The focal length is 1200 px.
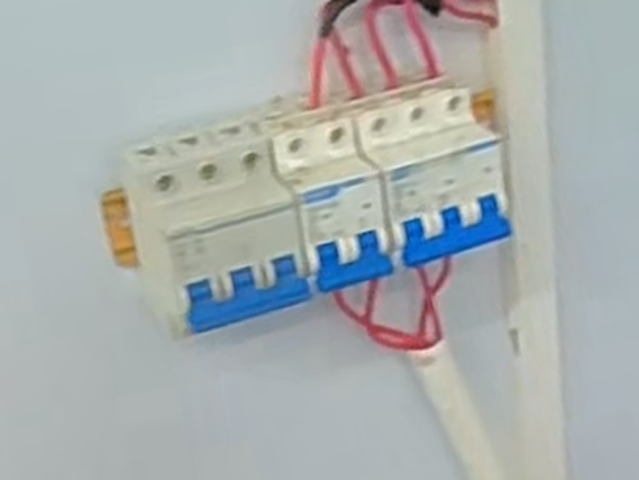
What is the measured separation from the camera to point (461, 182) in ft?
1.62

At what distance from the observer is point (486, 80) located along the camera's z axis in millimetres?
557

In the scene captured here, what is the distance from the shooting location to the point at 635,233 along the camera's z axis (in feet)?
2.43

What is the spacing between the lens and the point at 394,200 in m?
0.48

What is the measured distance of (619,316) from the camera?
29.39 inches

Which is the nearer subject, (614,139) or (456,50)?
(456,50)

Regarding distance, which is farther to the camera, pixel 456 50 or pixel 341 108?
pixel 456 50

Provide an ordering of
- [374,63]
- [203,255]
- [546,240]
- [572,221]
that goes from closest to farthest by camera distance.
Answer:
[203,255]
[374,63]
[546,240]
[572,221]

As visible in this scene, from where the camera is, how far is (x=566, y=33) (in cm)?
71.5

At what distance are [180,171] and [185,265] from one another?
0.125 feet

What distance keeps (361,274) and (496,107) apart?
0.405 feet

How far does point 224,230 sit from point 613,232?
1.162 feet

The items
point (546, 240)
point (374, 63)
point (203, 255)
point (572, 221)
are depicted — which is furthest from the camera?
point (572, 221)

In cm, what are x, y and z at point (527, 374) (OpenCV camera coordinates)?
(10.7, 6.9, 61.4)

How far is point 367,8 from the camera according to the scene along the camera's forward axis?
508 mm

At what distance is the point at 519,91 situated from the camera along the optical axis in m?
0.56

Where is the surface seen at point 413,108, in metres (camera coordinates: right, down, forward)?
(0.039, -0.055, 0.497)

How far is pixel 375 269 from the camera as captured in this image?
48.7 cm

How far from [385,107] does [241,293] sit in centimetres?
9.8

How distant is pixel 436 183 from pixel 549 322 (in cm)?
15.1

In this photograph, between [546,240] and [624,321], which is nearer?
[546,240]

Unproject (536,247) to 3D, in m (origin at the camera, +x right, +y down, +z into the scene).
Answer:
(0.108, 0.004, 0.590)

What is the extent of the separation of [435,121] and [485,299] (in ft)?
0.44
